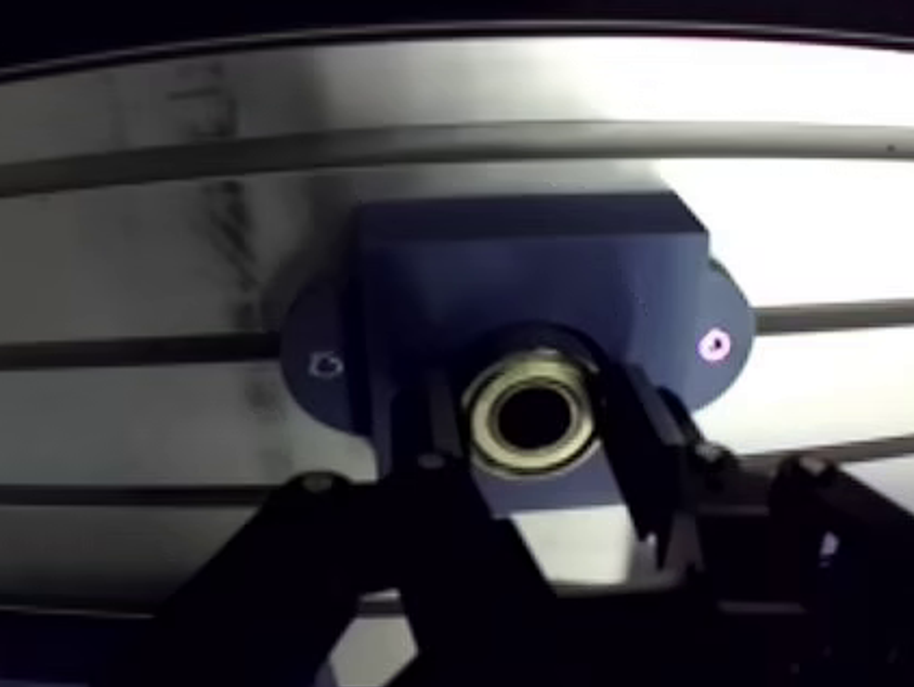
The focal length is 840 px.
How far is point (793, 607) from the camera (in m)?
0.09
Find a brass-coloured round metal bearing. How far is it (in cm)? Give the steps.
Position in the image: (527, 399)
Opposite edges: (470, 426), (589, 402)
Apparent size = sqrt((589 - 470)**2 + (426 - 402)**2) = 121 px
Physical size ~ 2.6 cm
Depth = focal length * physical size / apparent size = 840 * 2.6 / 121 = 18.0 cm
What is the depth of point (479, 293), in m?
0.17
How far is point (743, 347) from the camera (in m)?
0.20
